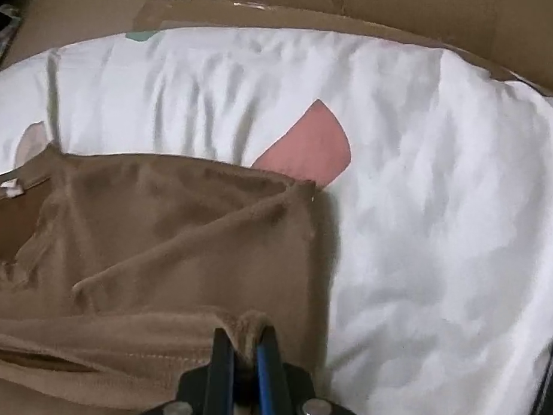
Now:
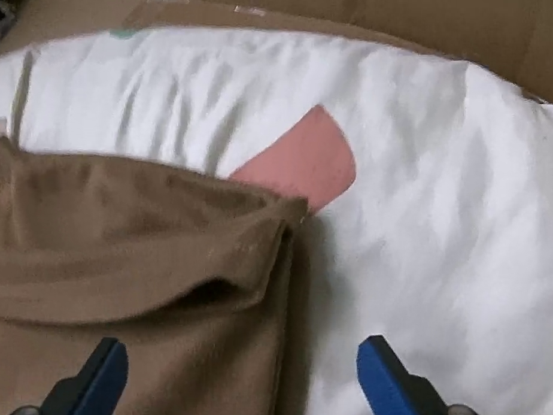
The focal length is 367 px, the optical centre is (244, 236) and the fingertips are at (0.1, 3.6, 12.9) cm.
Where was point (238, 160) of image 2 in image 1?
[258, 150]
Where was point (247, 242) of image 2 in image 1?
[276, 219]
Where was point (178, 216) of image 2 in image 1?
[218, 201]
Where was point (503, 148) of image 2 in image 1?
[470, 125]
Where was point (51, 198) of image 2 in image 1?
[104, 194]
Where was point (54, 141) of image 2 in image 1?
[97, 143]
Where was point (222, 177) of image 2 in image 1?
[247, 165]
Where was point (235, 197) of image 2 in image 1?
[259, 182]
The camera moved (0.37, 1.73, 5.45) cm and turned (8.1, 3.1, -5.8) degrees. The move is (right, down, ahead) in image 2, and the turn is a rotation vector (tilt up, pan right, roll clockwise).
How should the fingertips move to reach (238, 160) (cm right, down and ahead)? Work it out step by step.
Same point in image 1: (258, 150)
Lens distortion: small
Corrected for the turn = (258, 150) rotated by (-8.1, -3.1, 5.8) degrees = (244, 204)
Shift in y = 204 - 160 = 44 px
Pixels from centre = 204 - 236 = -32 px
Depth = (focal length × move down - pixels from centre × move ahead) / shift = (367 × 1.73 - (-32) × 5.45) / 44 = (634.91 - (-174.4)) / 44 = 809.31 / 44 = 18.4 cm
Right of the camera = (x - centre x) × depth / focal length = (238 - 244) × 18.4 / 367 = -0.3 cm
Down from the camera = (y - centre y) × depth / focal length = (160 - 236) × 18.4 / 367 = -3.8 cm
From the fingertips = (right, down, depth) - fingertips = (-0.3, -3.8, 18.4) - (0.1, 3.6, 12.9) = (-0.4, -7.4, 5.5) cm
Would closing now pinch that exact spot? no
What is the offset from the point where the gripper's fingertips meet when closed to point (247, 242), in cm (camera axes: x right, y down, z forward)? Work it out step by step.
Same point in image 1: (276, 219)
Lens distortion: small
Corrected for the turn = (276, 219) rotated by (-8.1, -3.1, 5.8) degrees = (255, 273)
Shift in y = 273 - 242 = 31 px
Pixels from centre = 273 - 236 = 37 px
Depth = (focal length × move down - pixels from centre × move ahead) / shift = (367 × 1.73 - 37 × 5.45) / 31 = (634.91 - 201.65) / 31 = 433.26 / 31 = 14.0 cm
Right of the camera = (x - centre x) × depth / focal length = (247 - 244) × 14.0 / 367 = 0.1 cm
Down from the camera = (y - centre y) × depth / focal length = (242 - 236) × 14.0 / 367 = 0.2 cm
From the fingertips = (right, down, depth) - fingertips = (0.1, 0.2, 14.0) - (0.1, 3.6, 12.9) = (0.0, -3.4, 1.1) cm
Would closing now pinch that exact spot? no
